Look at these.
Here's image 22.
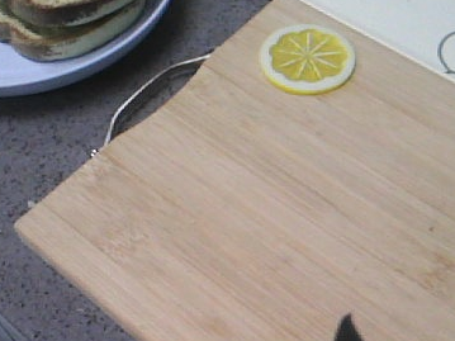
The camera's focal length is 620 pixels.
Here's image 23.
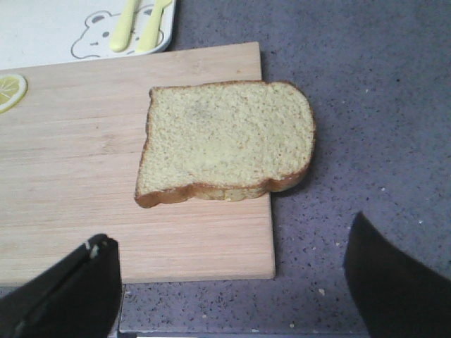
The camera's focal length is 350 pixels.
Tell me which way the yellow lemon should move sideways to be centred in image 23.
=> Right.
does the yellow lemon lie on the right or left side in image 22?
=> Right.
